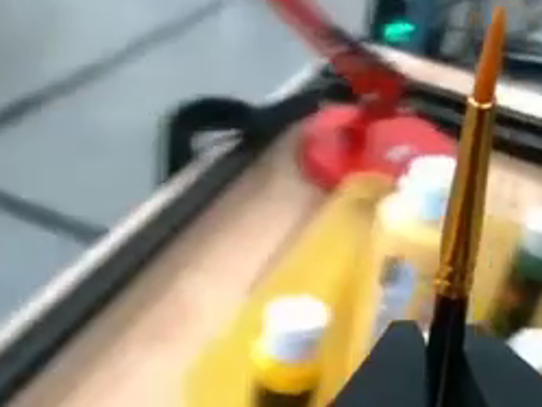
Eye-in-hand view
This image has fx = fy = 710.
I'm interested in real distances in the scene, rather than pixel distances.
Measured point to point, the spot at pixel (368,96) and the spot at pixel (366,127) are 1 inch apart.
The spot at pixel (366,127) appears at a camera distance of 24 inches.
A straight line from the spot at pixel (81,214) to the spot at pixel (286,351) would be 66 inches long.
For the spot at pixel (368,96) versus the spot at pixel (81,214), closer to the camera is the spot at pixel (368,96).
